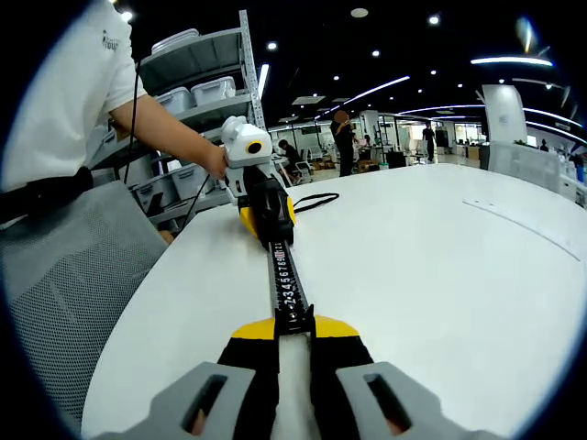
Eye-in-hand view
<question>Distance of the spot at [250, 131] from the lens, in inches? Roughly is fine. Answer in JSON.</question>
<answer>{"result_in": 11}</answer>
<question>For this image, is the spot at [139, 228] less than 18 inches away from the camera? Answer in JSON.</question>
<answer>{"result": true}</answer>
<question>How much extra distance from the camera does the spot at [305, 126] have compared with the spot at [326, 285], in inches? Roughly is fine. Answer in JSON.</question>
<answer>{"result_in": 202}</answer>
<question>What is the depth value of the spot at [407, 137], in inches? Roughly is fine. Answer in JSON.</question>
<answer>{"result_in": 183}</answer>
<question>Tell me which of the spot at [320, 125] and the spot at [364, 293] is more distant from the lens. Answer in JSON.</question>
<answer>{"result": "spot at [320, 125]"}</answer>
